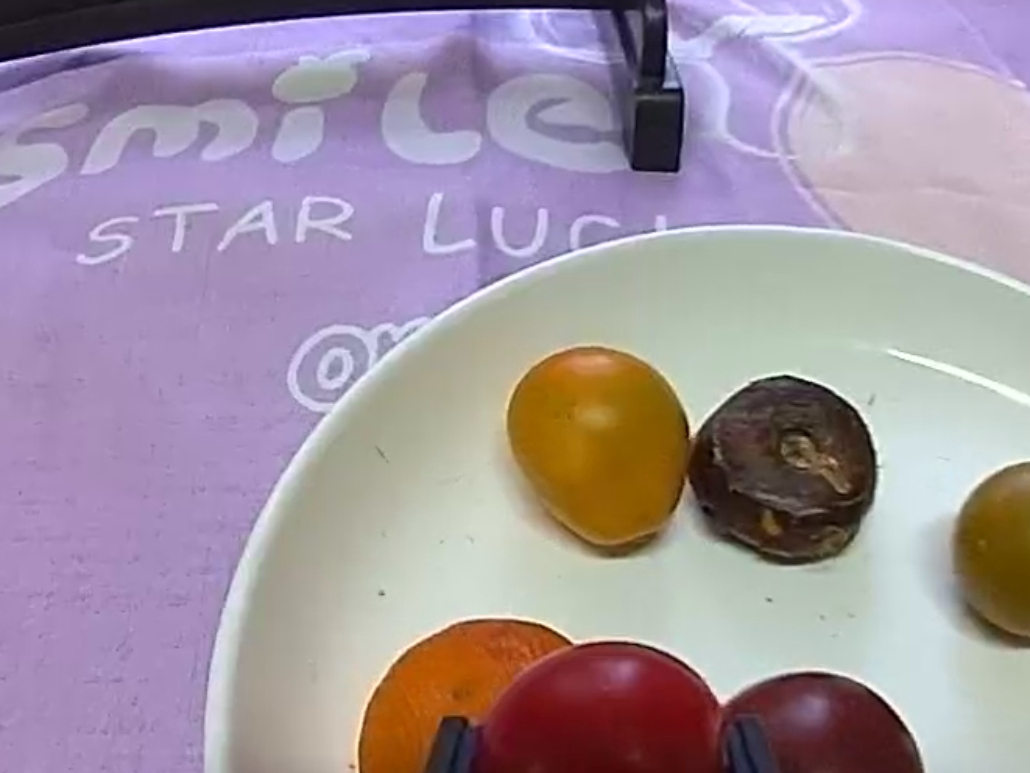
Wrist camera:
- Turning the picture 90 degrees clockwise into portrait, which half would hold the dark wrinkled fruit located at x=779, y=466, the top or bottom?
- Bottom.
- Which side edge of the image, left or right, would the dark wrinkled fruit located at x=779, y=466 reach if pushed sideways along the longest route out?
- Left.
